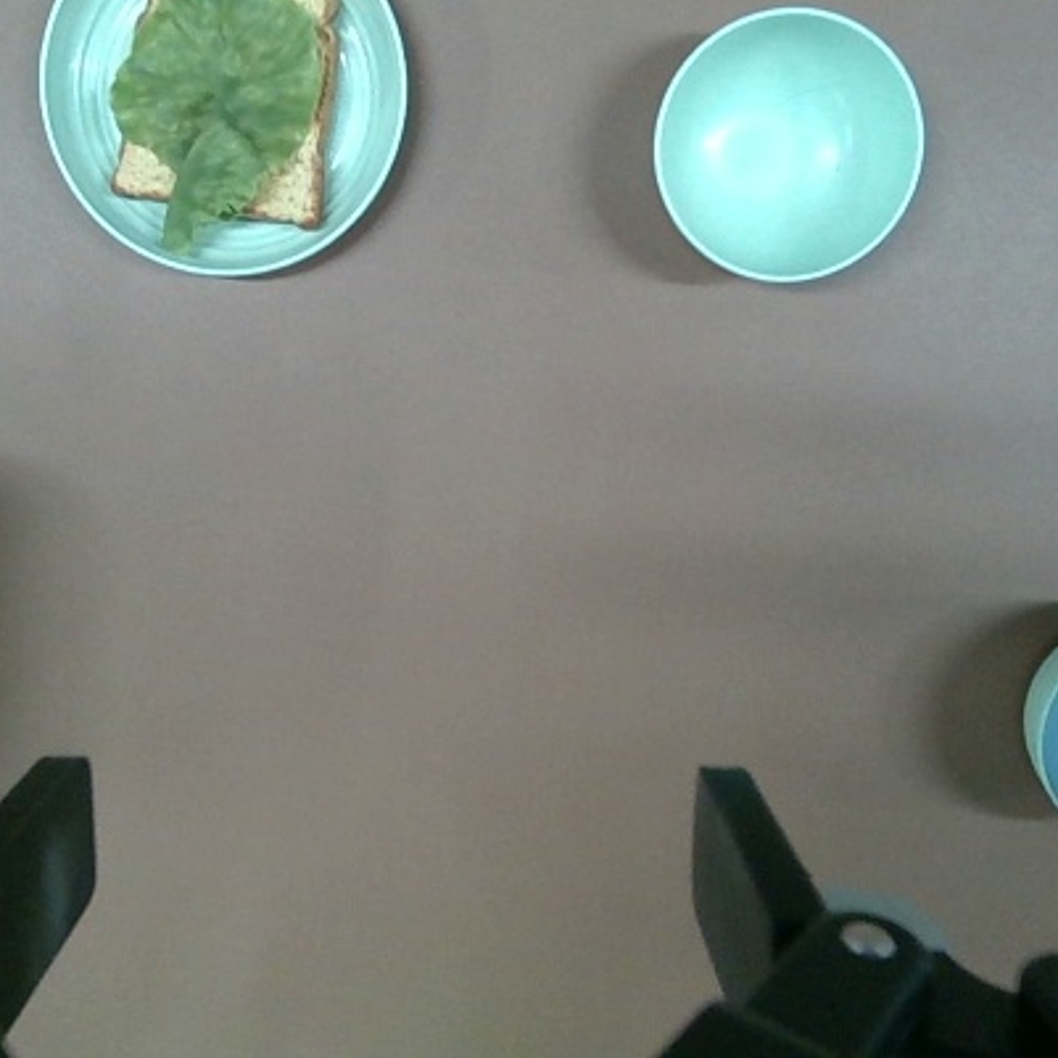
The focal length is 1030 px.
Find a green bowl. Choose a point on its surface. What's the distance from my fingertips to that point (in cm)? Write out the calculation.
Where the fingertips would meet: pixel (395, 822), depth ≈ 16.4 cm
Green bowl: pixel (787, 122), depth ≈ 55.2 cm
Forward = object depth − fingertip depth = 55.2 − 16.4 = 38.8 cm
Right of the fingertips ≈ 18.8 cm
Down from the fingertips ≈ -23.2 cm
Distance = √(forward² + right² + down²) = √(38.8² + 18.8² + (-23.2)²) = 49.0 cm
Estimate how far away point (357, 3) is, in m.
0.547
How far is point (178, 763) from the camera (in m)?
0.632
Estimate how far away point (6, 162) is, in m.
0.580
